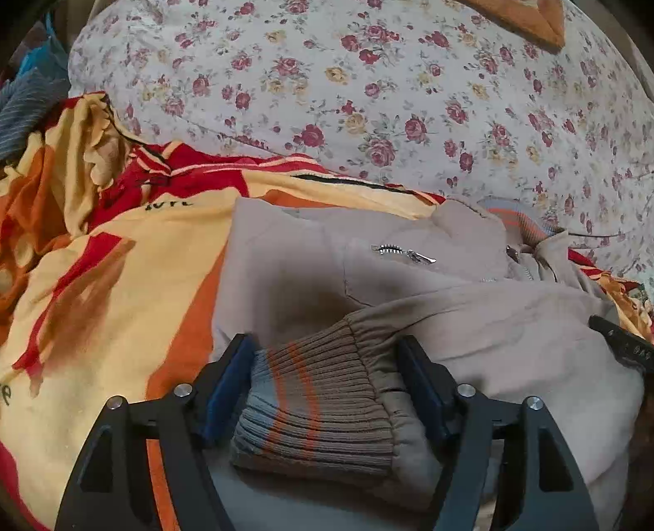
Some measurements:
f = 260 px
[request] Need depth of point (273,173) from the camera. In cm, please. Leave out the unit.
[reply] 24.2
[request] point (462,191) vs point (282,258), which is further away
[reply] point (462,191)
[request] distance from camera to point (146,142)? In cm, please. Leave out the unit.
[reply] 25.7
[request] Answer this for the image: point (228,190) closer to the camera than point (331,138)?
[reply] Yes
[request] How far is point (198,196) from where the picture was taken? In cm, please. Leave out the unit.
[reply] 20.2
